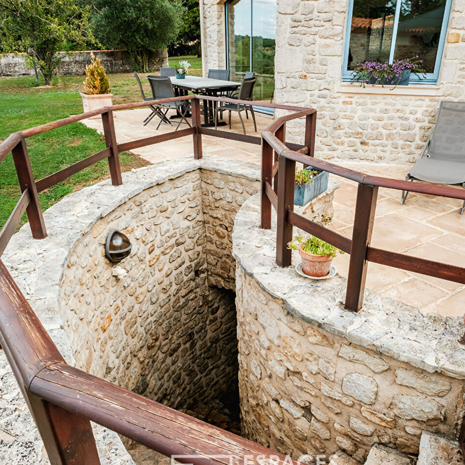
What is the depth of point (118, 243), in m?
3.684
